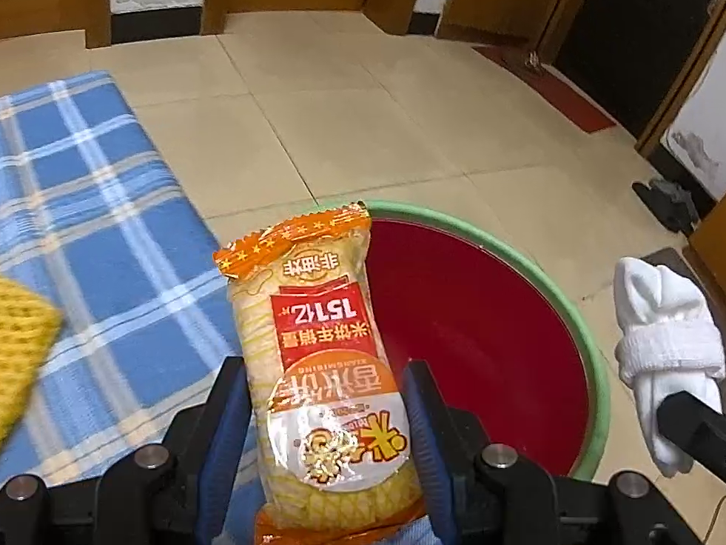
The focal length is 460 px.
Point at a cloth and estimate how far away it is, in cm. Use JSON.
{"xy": [671, 346], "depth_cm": 13.0}
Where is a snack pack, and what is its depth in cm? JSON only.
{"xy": [338, 477], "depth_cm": 9.5}
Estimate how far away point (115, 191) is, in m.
0.244
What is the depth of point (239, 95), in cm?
133.5
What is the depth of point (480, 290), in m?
0.336
